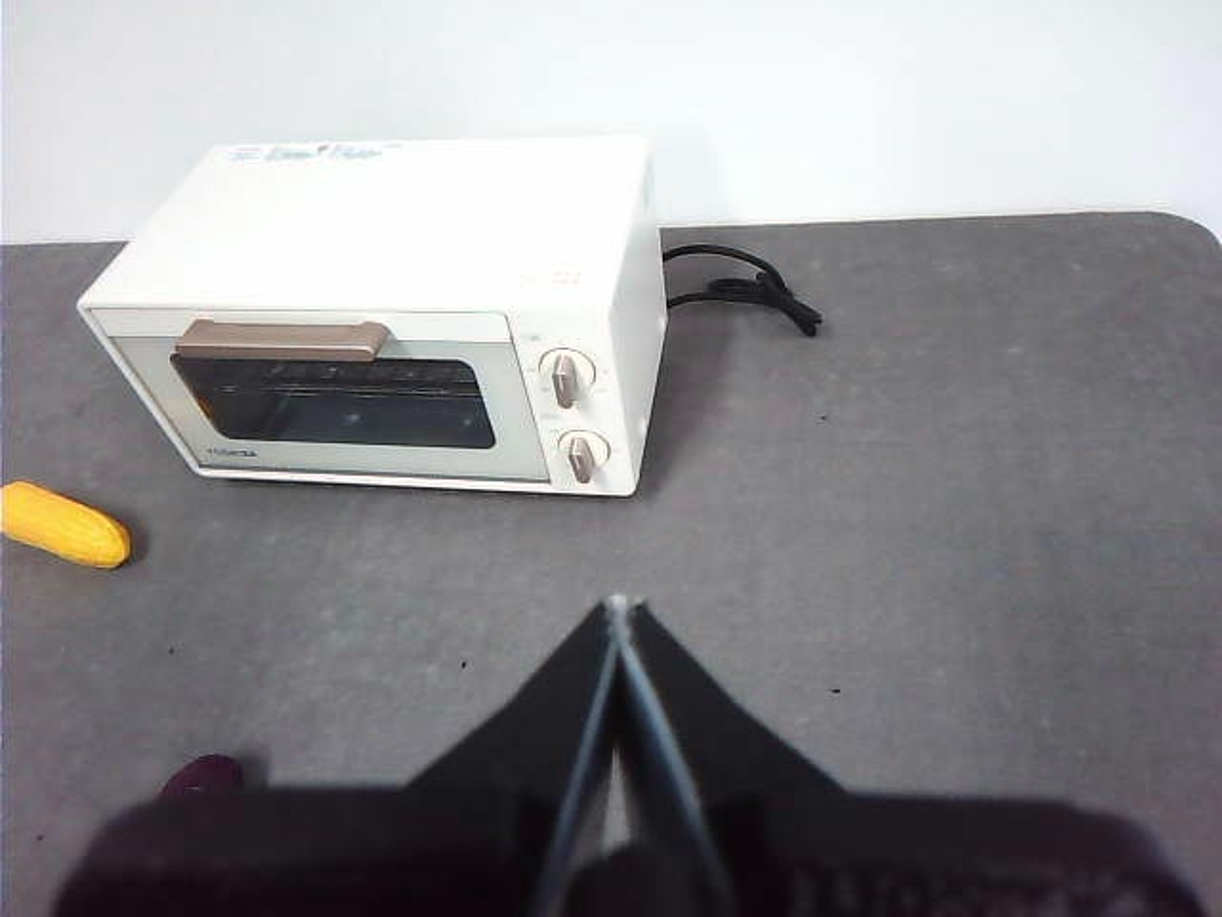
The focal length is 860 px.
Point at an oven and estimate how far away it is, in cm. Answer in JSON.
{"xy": [382, 306], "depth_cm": 52.6}
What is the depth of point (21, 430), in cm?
78.1
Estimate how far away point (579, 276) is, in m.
0.53
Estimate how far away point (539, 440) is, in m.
0.61
